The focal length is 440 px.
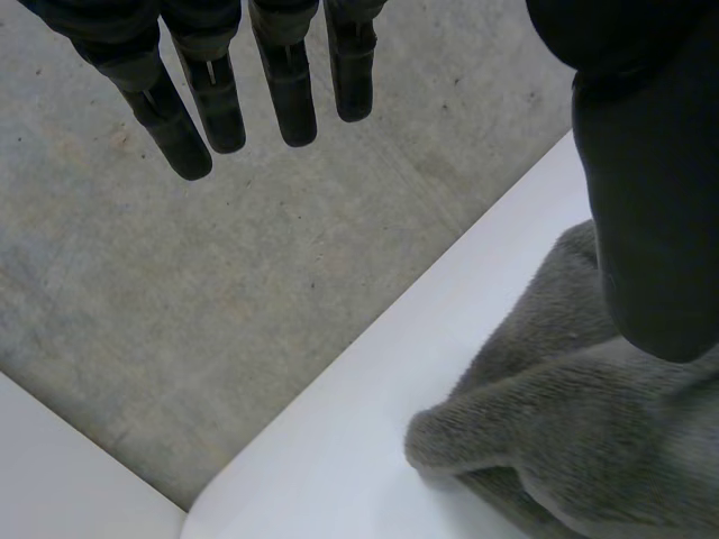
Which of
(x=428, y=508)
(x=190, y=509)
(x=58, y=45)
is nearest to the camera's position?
(x=428, y=508)

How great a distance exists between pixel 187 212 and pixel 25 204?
0.192 m

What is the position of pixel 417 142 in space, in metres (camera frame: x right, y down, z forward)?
(0.079, -0.183, 0.616)

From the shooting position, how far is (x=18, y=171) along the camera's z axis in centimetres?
53.6

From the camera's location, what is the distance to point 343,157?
60.1cm

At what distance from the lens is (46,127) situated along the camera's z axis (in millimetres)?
534

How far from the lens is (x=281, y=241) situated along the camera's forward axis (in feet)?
1.977

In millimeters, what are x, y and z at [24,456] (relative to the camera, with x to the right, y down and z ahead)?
(-373, 204, 485)

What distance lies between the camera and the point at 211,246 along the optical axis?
588mm

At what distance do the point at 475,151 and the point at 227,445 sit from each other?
553 mm

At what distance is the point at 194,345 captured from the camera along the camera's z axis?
0.603m

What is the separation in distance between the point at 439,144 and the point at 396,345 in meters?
0.294

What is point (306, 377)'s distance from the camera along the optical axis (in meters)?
0.635

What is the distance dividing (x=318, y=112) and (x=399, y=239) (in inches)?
8.07

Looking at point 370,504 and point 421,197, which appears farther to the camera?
point 421,197

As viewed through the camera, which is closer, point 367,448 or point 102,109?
point 367,448

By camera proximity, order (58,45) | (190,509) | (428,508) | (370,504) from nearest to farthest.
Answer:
1. (428,508)
2. (370,504)
3. (58,45)
4. (190,509)

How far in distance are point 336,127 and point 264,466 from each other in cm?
44.5

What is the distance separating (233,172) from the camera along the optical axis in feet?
1.898

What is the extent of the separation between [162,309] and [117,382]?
0.118m

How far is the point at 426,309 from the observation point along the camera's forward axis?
541mm

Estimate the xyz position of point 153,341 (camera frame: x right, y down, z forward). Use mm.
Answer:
(-280, 93, 593)

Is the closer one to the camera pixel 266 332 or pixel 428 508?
pixel 428 508
